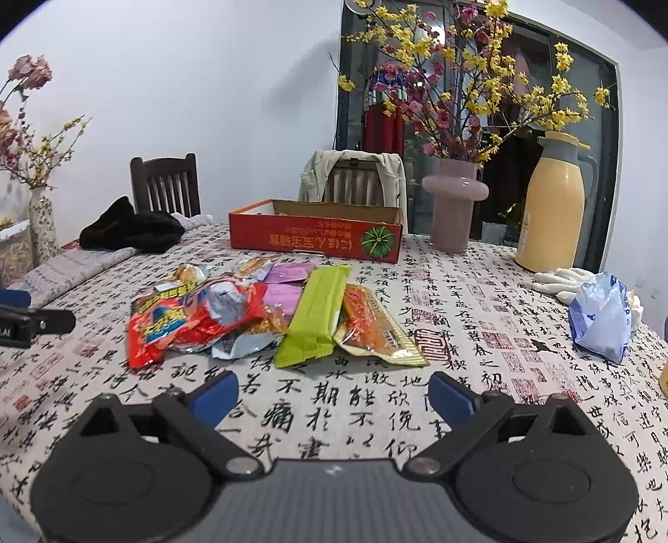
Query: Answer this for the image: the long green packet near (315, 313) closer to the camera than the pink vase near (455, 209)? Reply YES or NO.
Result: YES
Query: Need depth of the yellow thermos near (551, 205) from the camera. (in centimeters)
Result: 48.1 centimeters
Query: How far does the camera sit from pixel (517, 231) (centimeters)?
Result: 331.4 centimeters
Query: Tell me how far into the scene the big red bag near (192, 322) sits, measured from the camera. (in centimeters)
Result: 26.0 centimeters
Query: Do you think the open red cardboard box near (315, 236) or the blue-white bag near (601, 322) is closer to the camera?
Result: The blue-white bag
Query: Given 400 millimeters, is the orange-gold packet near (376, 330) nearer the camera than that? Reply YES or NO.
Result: YES
